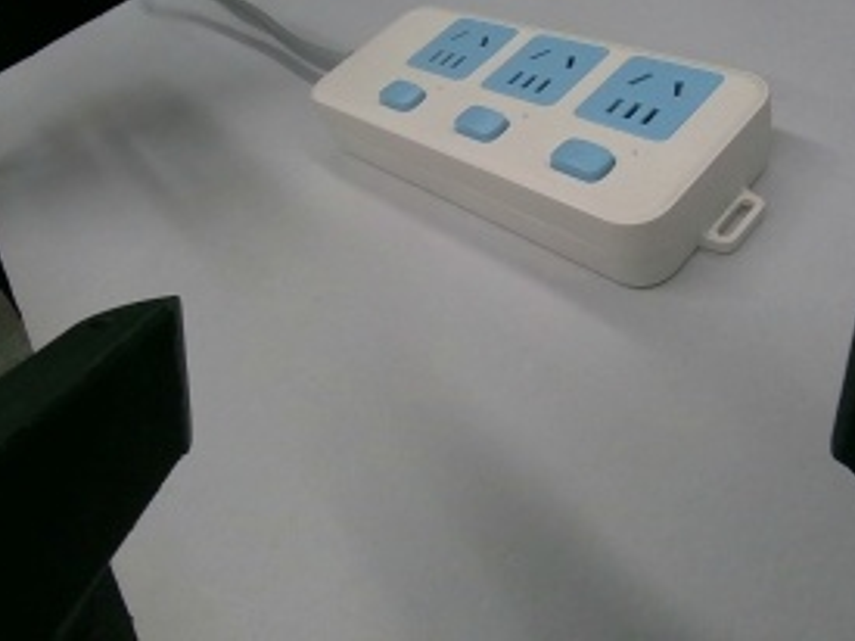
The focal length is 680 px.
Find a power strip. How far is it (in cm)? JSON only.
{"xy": [595, 138], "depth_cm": 20.2}
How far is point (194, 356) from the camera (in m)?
0.239
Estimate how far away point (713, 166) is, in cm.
18.4
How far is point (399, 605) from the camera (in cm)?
16.1
